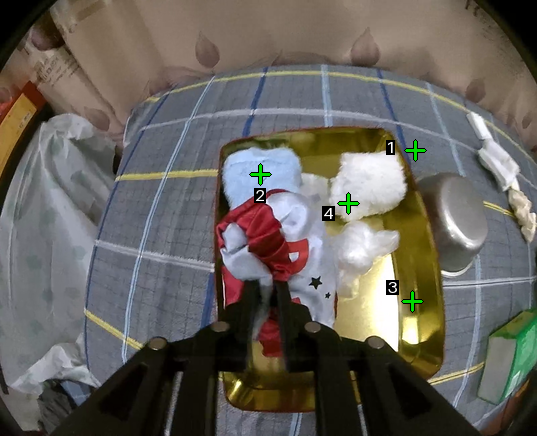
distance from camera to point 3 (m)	0.146
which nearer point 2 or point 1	point 2
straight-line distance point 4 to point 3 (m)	0.112
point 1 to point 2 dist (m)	0.212
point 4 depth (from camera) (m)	0.161
